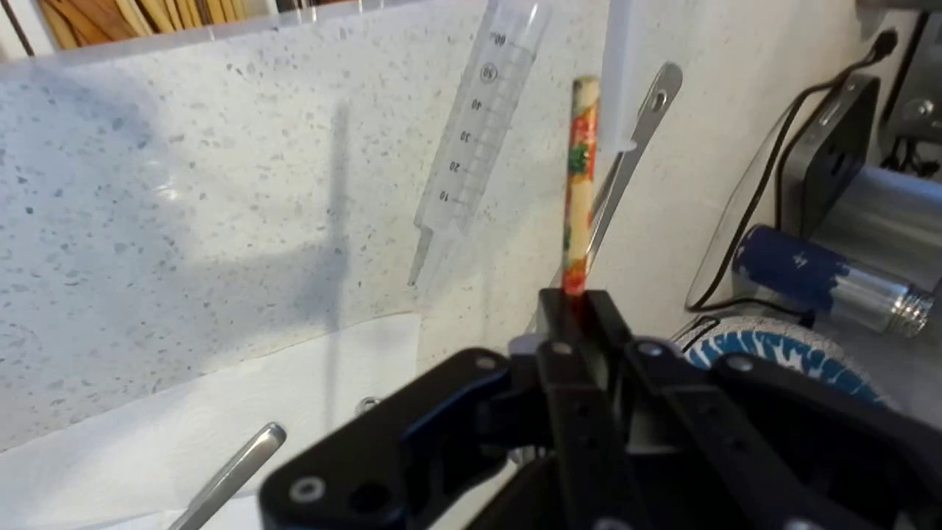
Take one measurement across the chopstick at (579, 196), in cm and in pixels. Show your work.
Real size: about 6.3 cm
Opposite edges: (573, 295), (587, 75)
Apparent size = sqrt((587 - 573)^2 + (295 - 75)^2) = 220 px
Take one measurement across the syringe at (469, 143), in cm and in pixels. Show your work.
Real size: about 3.4 cm
Opposite edges: (442, 134), (498, 154)
Apparent size = sqrt((498 - 442)^2 + (154 - 134)^2) = 59 px
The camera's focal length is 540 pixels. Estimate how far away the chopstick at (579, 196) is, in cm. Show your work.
Distance = focal length * real size / apparent size = 540 * 6.3 / 220 = 15.5 cm
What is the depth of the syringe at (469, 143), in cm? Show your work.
Distance = focal length * real size / apparent size = 540 * 3.4 / 59 = 31.1 cm
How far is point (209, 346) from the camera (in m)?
0.268
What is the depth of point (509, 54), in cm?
28.2
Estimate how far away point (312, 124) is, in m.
0.254
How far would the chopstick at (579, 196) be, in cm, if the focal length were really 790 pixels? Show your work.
Distance = focal length * real size / apparent size = 790 * 6.3 / 220 = 22.6 cm
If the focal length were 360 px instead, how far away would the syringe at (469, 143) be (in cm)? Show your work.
Distance = focal length * real size / apparent size = 360 * 3.4 / 59 = 20.7 cm
